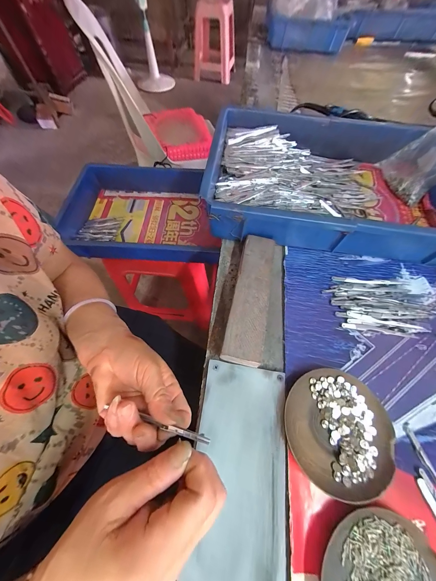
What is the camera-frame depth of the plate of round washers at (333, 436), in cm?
22.4
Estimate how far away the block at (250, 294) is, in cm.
28.3
